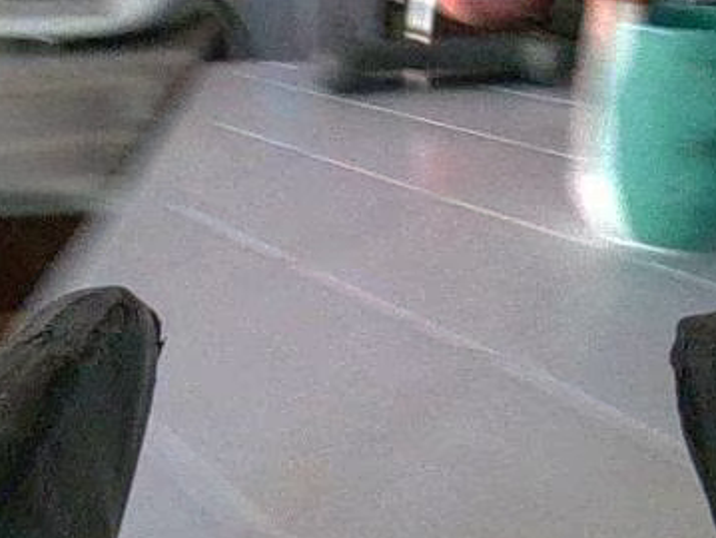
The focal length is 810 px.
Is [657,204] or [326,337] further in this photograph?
[657,204]

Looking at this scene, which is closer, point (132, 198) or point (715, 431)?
point (715, 431)

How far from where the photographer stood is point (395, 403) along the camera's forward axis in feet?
0.735

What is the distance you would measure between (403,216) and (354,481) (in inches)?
7.11

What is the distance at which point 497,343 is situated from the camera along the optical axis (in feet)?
0.837

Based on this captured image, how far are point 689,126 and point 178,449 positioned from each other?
0.215 meters

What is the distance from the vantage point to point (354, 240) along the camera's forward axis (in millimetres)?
331

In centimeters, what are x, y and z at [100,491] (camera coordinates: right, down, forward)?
(-2.6, 2.2, 8.0)

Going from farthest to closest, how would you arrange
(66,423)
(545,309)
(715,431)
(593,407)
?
1. (545,309)
2. (593,407)
3. (715,431)
4. (66,423)

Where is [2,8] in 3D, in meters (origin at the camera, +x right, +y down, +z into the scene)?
(-0.320, -0.235, 0.725)

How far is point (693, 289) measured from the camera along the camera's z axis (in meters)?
0.290

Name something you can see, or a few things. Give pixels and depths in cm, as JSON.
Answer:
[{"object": "teal mug", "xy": [683, 122], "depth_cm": 30.1}]

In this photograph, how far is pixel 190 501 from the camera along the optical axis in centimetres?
18.5

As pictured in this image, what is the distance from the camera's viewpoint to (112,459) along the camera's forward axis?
0.272 ft

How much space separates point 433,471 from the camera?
0.647 ft

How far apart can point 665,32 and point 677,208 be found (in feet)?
0.216

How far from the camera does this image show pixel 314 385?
232 mm

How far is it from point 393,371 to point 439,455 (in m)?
0.041
